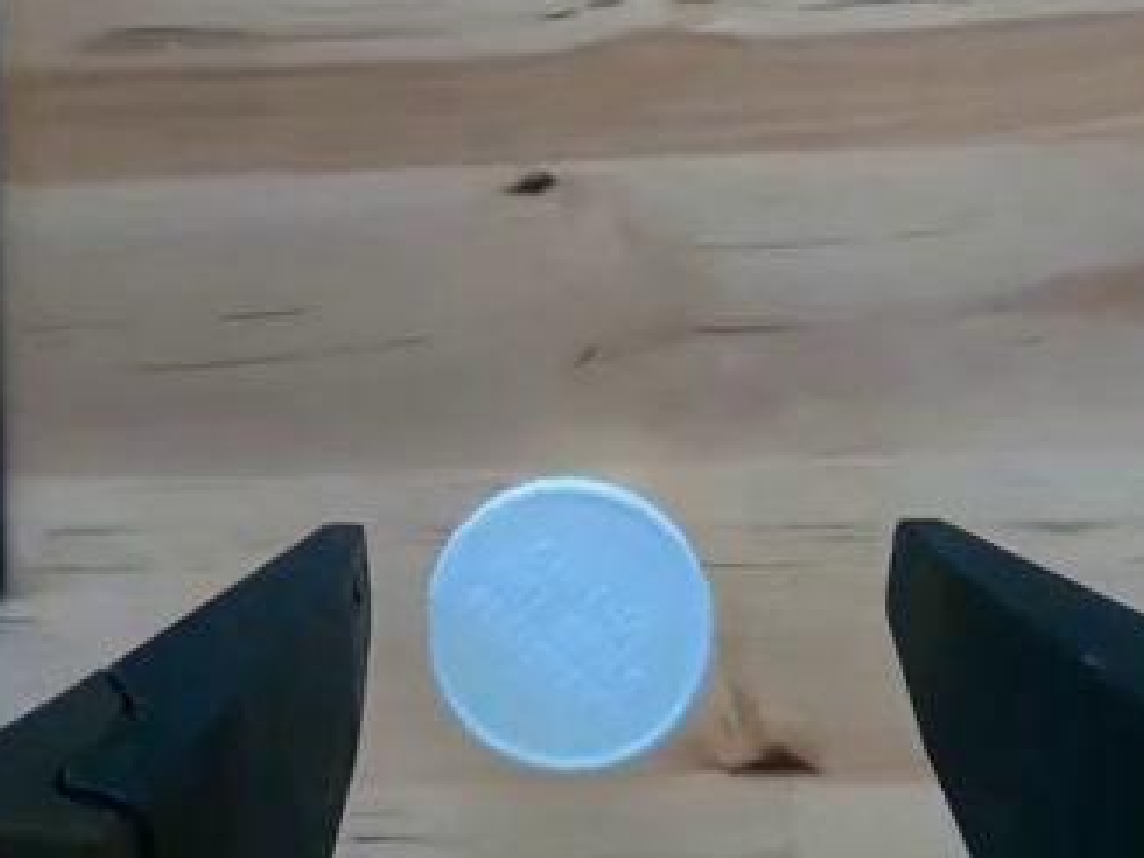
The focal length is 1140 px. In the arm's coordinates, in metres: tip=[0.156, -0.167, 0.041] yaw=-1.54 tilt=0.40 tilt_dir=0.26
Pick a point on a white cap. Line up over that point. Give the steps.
White cap: at (568, 600)
Going straight down, the gripper lands at: (652, 566)
Gap right in the picture ≈ -0.007 m
Gap up in the picture ≈ -0.003 m
Picture right, in the arm's axes = (cos(yaw), sin(yaw)) = (cos(-1.54), sin(-1.54)) = (0.031, -1.000)
Picture up, in the arm's axes = (-sin(yaw), cos(yaw)) = (1.000, 0.031)
Move = gap right · picture right + gap up · picture up = -0.007 · (0.031, -1.000) + (-0.003) · (1.000, 0.031) = (-0.003, 0.007) m
Target = tip + move = (0.156, -0.167) + (-0.003, 0.007) = (0.153, -0.160) m
Distance to move = √((-0.003)² + 0.007²) = 0.008 m
Lined up already (within 0.02 m)? 0.008 < 0.02, so yes
